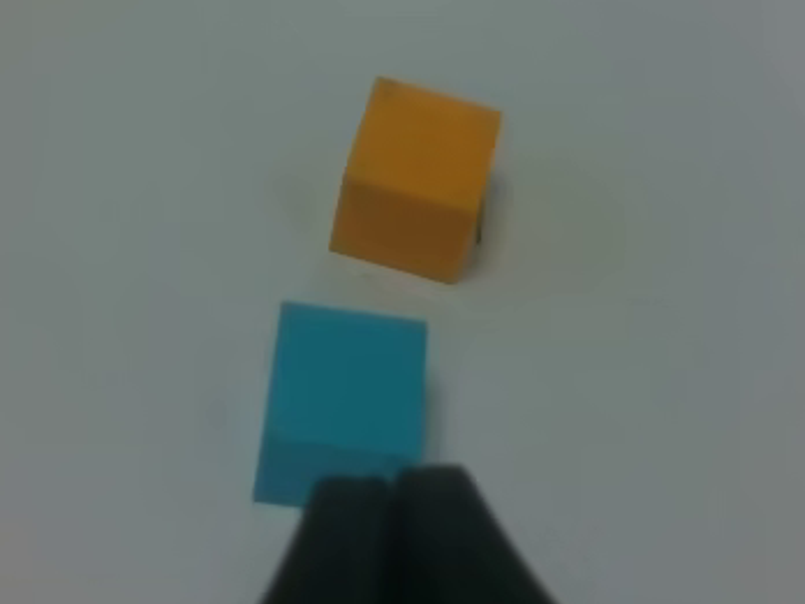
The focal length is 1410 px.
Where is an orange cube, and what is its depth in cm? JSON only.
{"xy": [417, 172], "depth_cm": 40.2}
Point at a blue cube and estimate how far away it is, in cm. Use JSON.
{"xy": [345, 403], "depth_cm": 35.5}
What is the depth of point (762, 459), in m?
0.404
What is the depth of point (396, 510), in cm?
10.7
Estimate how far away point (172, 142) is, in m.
0.447
